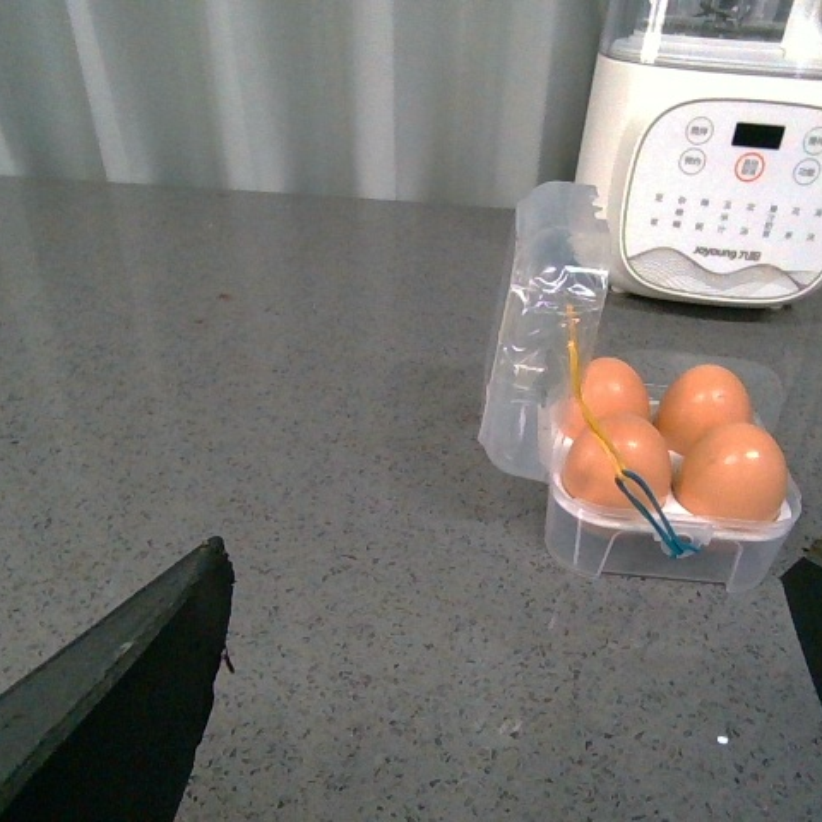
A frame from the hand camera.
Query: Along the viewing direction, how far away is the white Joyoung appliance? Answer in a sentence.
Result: The distance from the camera to the white Joyoung appliance comes out to 44.2 centimeters.
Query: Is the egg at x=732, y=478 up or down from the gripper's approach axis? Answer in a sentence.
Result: In the end effector's frame, the vertical direction toward the egg at x=732, y=478 is down.
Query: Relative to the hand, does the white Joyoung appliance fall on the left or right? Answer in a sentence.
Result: Relative to the end effector, the white Joyoung appliance falls on the right.
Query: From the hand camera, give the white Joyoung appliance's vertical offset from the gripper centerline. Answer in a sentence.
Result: On the wrist cam picture, the white Joyoung appliance is away from where the fingers aim, vertically, by 2.3 centimeters up.
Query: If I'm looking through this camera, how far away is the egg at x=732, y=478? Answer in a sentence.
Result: The camera is separated from the egg at x=732, y=478 by 26.7 centimeters.
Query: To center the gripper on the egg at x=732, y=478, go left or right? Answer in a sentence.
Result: Horizontally, the egg at x=732, y=478 is offset from the gripper to the right.
